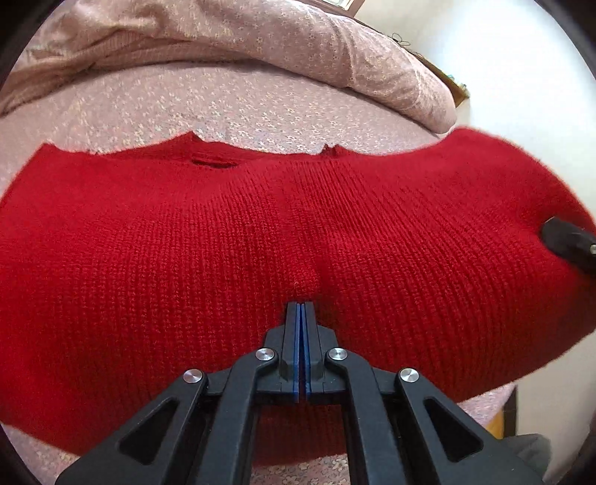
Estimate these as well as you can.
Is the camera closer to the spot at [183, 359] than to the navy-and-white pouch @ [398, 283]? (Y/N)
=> navy-and-white pouch not visible
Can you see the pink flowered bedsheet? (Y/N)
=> Y
